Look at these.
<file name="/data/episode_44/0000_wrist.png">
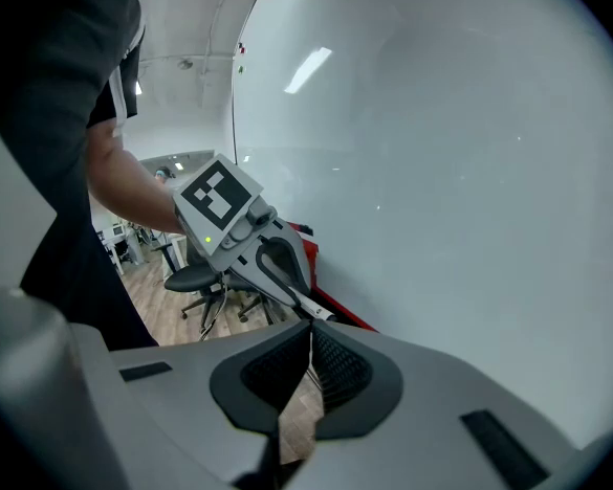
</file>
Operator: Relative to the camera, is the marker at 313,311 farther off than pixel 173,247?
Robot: No.
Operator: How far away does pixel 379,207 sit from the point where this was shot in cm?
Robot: 12.2
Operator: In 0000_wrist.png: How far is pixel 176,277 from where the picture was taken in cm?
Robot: 118.5
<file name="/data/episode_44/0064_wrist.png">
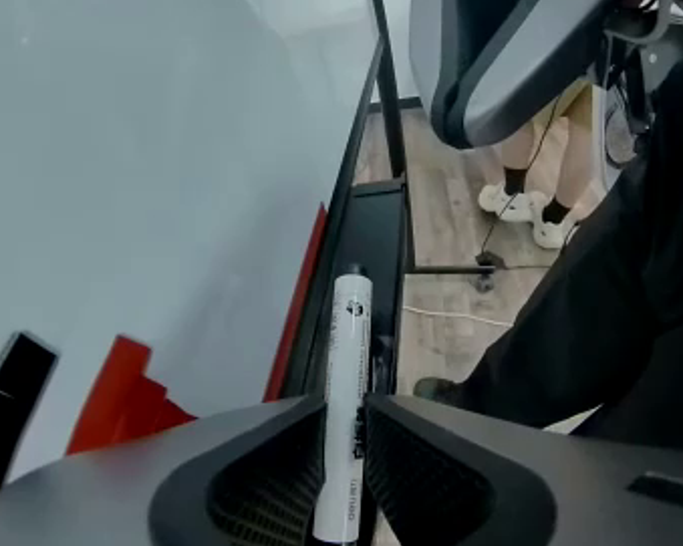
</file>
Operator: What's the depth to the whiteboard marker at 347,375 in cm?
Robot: 11.4
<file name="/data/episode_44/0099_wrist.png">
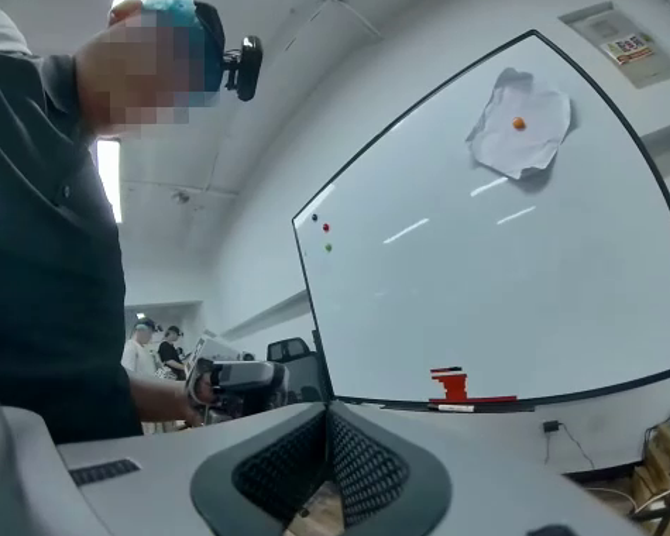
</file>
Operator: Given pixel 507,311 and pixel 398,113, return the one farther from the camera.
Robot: pixel 398,113
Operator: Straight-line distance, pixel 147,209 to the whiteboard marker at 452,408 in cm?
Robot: 344.3
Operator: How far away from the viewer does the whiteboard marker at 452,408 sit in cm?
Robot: 47.9
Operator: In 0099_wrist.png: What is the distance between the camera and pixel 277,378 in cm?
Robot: 19.6
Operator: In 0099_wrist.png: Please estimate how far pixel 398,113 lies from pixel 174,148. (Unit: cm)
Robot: 199.8
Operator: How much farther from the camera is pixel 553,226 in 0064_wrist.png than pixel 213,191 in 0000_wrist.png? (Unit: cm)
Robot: 93.8
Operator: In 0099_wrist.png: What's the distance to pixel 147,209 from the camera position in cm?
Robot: 221.0
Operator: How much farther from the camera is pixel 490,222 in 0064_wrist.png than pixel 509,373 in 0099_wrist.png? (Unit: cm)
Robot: 80.5
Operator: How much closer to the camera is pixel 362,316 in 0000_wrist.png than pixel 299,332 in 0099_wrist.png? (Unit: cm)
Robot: 166.6
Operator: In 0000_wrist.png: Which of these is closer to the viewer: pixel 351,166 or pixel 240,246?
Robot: pixel 351,166
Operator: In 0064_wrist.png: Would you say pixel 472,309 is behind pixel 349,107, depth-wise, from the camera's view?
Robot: Yes.
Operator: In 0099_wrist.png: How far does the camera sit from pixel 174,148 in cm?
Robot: 168.5
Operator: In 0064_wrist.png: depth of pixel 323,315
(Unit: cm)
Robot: 16.5
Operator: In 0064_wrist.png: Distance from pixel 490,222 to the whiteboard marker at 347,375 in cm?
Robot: 127.8
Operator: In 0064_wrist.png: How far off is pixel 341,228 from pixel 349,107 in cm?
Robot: 13.6
